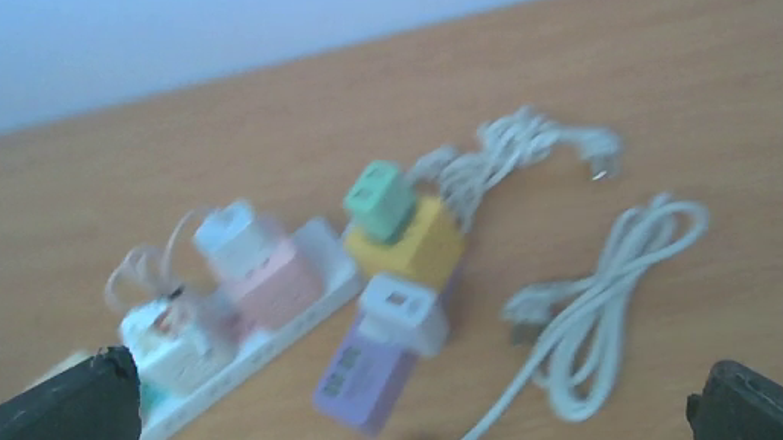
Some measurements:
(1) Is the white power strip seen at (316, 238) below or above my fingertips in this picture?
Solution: above
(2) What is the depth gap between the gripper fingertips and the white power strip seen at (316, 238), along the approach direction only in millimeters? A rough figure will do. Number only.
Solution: 377
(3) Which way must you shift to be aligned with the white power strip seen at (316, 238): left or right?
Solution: left
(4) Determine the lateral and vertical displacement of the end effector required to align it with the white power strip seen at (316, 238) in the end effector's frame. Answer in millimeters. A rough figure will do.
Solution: left by 87; down by 202
